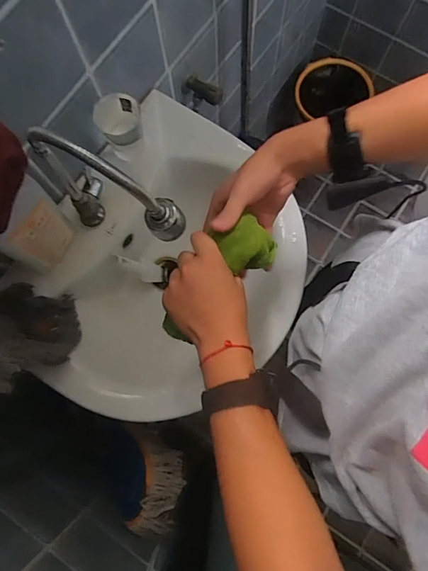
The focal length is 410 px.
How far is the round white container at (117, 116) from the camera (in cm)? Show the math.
Endpoints: (118, 92), (118, 145)
True span ~ 8.3 cm
Apparent span = 145 - 92 = 53 px
Depth = focal length * true span / apparent span = 410 * 8.3 / 53 = 64.2 cm
